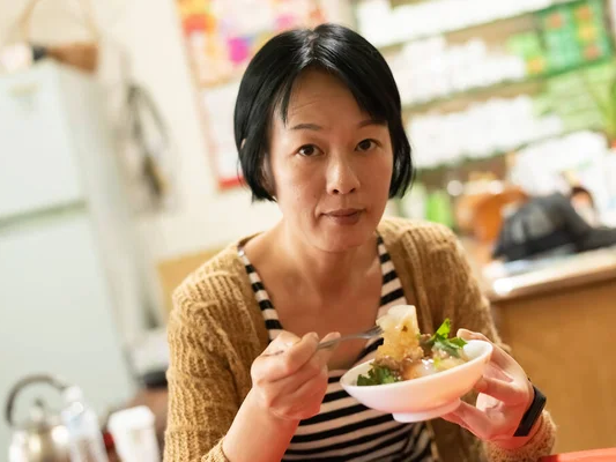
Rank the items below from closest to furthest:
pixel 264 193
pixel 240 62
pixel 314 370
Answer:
pixel 314 370
pixel 264 193
pixel 240 62

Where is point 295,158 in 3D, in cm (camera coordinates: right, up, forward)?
(-2, 11, 112)

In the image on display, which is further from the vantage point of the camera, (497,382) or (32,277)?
(32,277)

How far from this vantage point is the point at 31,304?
122 inches

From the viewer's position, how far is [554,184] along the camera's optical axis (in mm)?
3072

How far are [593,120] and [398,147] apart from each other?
2459 millimetres

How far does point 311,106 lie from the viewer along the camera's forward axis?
1097mm

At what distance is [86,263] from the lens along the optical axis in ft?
10.0

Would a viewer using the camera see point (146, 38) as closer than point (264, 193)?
No

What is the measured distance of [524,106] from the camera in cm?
344

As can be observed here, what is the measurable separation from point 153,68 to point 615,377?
2551mm

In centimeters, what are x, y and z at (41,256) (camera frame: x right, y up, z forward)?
(-107, -10, 306)

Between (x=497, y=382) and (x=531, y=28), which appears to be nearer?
(x=497, y=382)

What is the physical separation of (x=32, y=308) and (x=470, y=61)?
7.14 ft

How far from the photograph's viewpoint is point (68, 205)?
3.04 m

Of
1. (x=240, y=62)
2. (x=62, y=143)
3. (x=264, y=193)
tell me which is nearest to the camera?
(x=264, y=193)

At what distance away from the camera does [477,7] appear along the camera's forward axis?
11.3 feet

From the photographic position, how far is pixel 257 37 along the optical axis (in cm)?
357

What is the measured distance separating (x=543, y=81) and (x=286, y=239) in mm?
2486

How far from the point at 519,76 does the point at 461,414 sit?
2655 mm

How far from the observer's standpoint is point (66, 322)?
309cm

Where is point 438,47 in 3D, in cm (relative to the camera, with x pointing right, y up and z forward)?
(59, 83, 346)

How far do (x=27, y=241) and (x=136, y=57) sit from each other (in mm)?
1058
